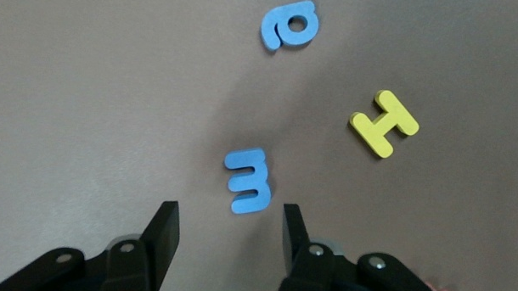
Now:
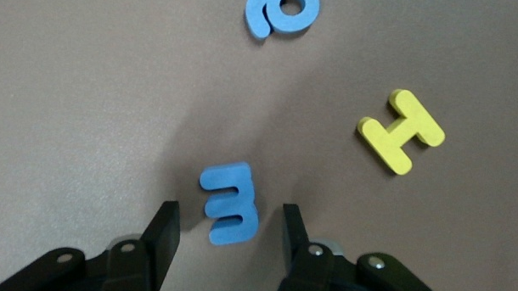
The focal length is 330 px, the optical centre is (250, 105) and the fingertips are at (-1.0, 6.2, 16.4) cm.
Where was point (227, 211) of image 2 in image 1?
[245, 186]
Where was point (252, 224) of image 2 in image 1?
[266, 197]
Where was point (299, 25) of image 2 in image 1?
[303, 39]
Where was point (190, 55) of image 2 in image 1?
[217, 62]
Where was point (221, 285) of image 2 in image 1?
[240, 249]
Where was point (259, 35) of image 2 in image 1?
[271, 47]
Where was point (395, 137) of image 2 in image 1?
[379, 128]
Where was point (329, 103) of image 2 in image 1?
[326, 100]
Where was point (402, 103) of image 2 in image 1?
[384, 100]
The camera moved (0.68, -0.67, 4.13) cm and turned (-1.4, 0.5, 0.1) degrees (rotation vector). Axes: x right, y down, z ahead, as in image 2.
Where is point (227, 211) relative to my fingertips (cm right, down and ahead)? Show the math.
Match in image 1: (245, 186)
Lens distortion: small
Corrected for the turn = (245, 186) rotated by (1.4, -0.5, -0.1) degrees = (242, 178)
Shift in y = 178 - 211 = -33 px
Pixels from centre = 178 - 105 = 73 px
Depth = (focal length * move down - pixels from centre * move ahead) / shift = (330 * (-0.67) - 73 * 4.13) / (-33) = (-221.1 - 301.49) / (-33) = -522.59 / (-33) = 15.8 cm
Right of the camera = (x - centre x) * depth / focal length = (227 - 250) * 15.8 / 330 = -1.1 cm
Down from the camera = (y - centre y) * depth / focal length = (211 - 105) * 15.8 / 330 = 5.1 cm
From the fingertips = (right, down, depth) - fingertips = (-1.1, 5.1, 15.8) - (-1.0, 6.2, 16.4) = (-0.1, -1.1, -0.6) cm
Between the fingers? maybe
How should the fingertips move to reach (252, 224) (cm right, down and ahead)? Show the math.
Match in image 1: (266, 197)
Lens distortion: small
Corrected for the turn = (266, 197) rotated by (1.4, -0.5, -0.1) degrees = (263, 188)
Shift in y = 188 - 224 = -36 px
Pixels from centre = 188 - 105 = 83 px
Depth = (focal length * move down - pixels from centre * move ahead) / shift = (330 * (-0.67) - 83 * 4.13) / (-36) = (-221.1 - 342.79) / (-36) = -563.89 / (-36) = 15.7 cm
Right of the camera = (x - centre x) * depth / focal length = (252 - 250) * 15.7 / 330 = 0.1 cm
Down from the camera = (y - centre y) * depth / focal length = (224 - 105) * 15.7 / 330 = 5.7 cm
From the fingertips = (right, down, depth) - fingertips = (0.1, 5.7, 15.7) - (-1.0, 6.2, 16.4) = (1.1, -0.5, -0.7) cm
Between the fingers? yes
